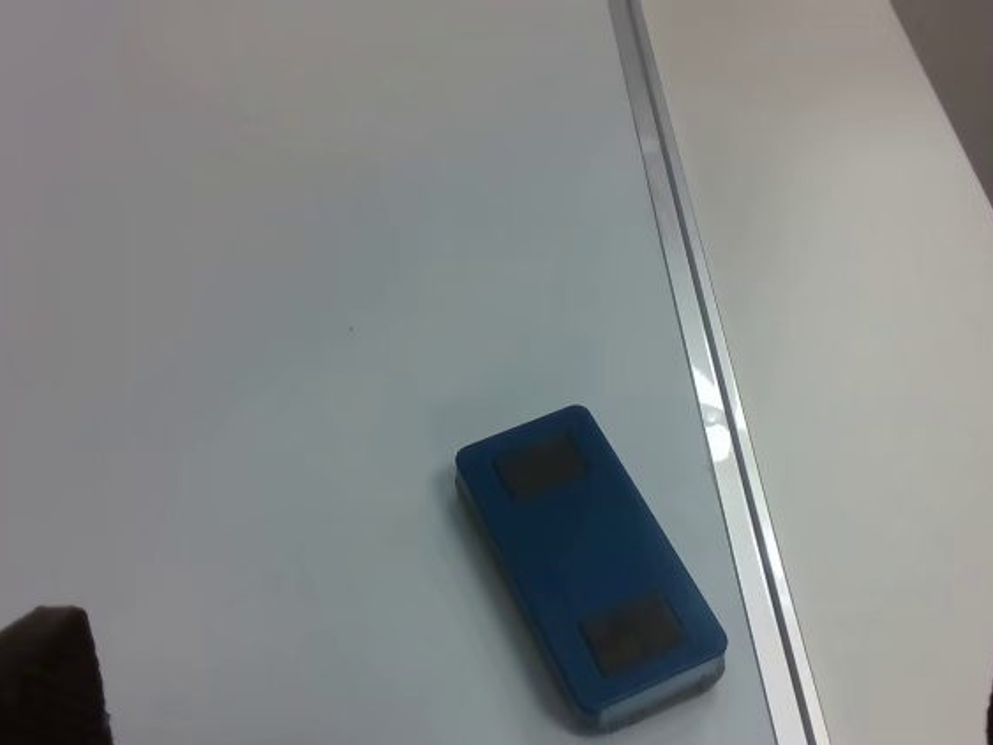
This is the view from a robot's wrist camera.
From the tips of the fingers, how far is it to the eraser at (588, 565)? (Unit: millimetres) 245 millimetres
